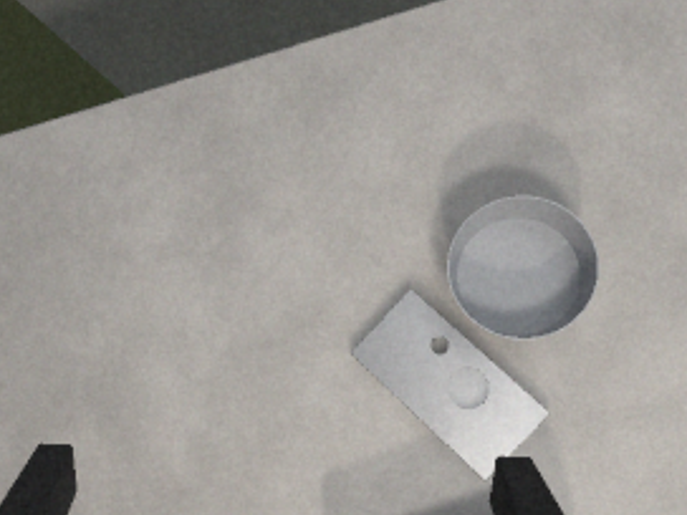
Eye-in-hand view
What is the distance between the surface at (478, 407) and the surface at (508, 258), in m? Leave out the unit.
0.086

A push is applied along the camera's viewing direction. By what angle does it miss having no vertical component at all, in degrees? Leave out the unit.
78

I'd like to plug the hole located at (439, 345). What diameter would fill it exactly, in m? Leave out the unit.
0.010

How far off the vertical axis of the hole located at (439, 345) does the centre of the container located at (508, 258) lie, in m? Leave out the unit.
0.059

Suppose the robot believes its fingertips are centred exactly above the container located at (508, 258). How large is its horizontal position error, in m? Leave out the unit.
0.102

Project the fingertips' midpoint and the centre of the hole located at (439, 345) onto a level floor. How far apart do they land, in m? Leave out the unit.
0.045

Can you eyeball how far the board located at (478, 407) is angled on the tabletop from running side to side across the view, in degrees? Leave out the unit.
43

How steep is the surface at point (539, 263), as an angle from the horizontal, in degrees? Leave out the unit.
0

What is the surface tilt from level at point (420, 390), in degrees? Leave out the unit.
0

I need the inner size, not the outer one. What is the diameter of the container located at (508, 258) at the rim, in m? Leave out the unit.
0.074

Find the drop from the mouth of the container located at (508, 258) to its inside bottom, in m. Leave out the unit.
0.032

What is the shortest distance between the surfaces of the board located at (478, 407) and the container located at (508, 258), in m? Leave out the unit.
0.011

